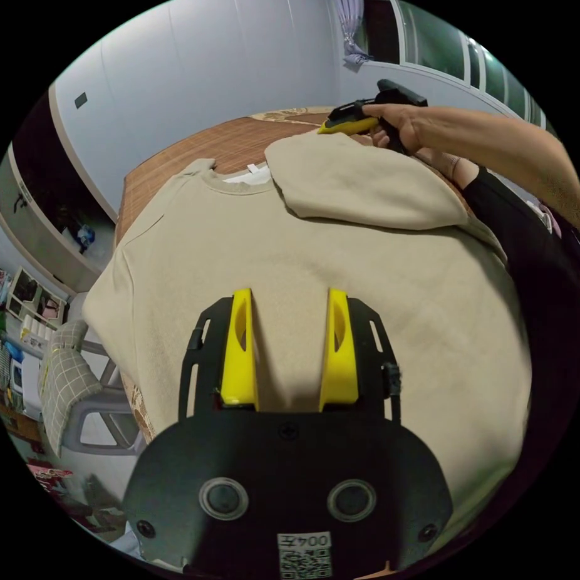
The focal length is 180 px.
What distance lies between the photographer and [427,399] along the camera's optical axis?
124 mm

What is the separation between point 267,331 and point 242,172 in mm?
361

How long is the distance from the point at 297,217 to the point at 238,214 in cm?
9.4

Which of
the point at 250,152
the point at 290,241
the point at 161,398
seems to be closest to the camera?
the point at 161,398

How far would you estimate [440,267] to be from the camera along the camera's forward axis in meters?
0.198

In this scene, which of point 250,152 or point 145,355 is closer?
point 145,355

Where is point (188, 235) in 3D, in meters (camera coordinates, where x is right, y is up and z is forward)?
(-0.161, 0.087, 0.244)

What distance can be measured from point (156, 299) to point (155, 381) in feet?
0.341

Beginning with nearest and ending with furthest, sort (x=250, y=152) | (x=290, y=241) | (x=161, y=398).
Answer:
(x=161, y=398), (x=290, y=241), (x=250, y=152)

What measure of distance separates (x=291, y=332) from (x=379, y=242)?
0.173m

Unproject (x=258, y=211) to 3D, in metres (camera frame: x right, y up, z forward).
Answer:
(-0.050, 0.125, 0.263)

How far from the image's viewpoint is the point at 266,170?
1.091 ft

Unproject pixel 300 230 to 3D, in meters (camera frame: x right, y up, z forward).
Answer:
(0.014, 0.083, 0.238)

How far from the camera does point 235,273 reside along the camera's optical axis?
205mm

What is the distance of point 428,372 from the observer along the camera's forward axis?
138 millimetres

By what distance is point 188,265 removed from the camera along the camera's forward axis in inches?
8.43

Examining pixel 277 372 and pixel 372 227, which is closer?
pixel 277 372

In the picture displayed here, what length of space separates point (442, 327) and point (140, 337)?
14.35 inches

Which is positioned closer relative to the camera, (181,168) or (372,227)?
(372,227)

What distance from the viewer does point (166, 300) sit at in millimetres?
189

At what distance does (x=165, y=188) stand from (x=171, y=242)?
232 millimetres

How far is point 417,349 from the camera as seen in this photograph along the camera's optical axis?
15.2 cm

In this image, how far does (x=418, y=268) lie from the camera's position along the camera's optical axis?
20.0 centimetres
